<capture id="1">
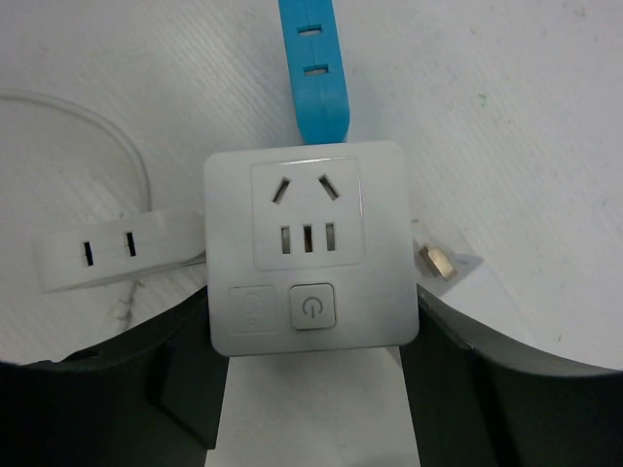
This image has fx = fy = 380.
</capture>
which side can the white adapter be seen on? left
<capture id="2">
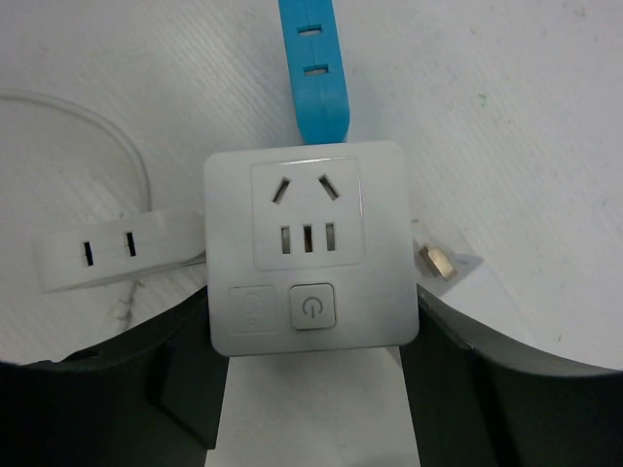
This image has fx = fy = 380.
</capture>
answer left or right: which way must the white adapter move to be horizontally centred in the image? right
